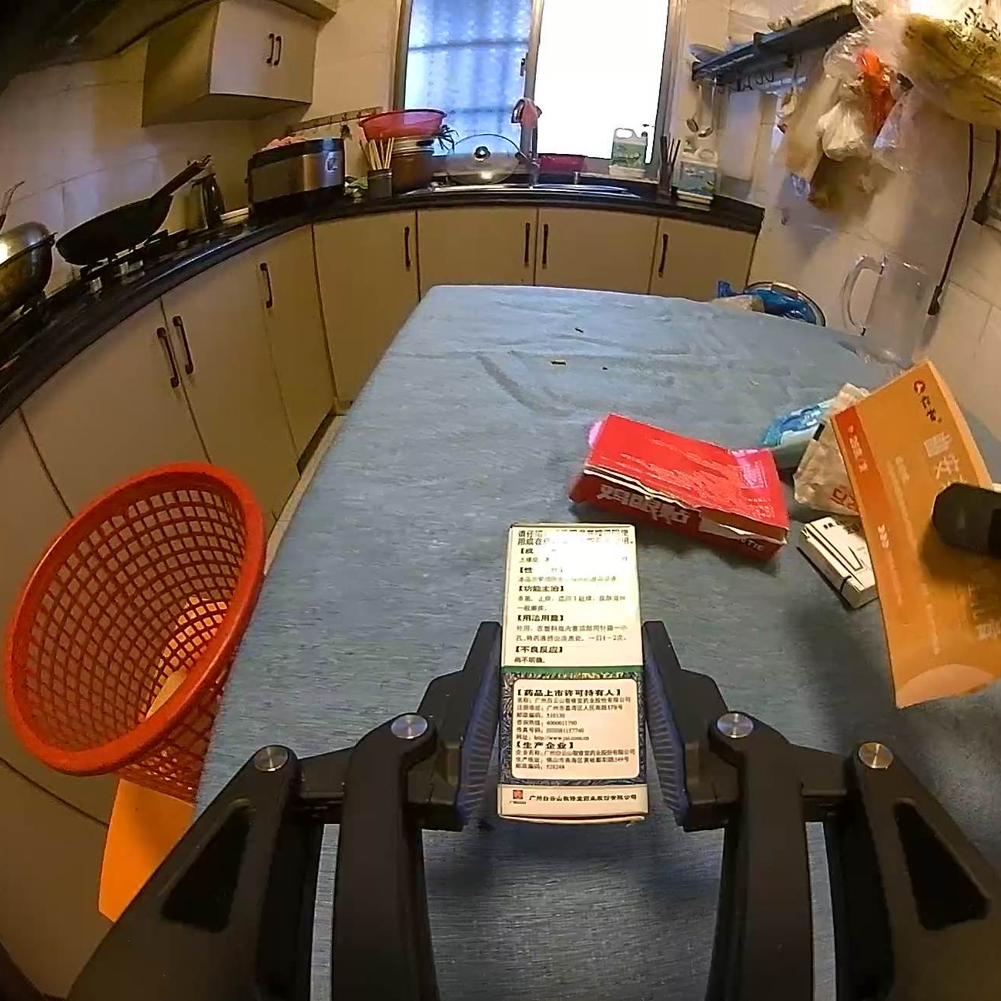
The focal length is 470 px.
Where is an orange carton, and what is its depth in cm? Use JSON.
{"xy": [959, 620], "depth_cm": 10.6}
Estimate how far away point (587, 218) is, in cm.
122.4
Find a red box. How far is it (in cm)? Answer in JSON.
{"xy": [706, 491], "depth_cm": 22.3}
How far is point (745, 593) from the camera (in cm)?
20.7
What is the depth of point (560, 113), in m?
1.40
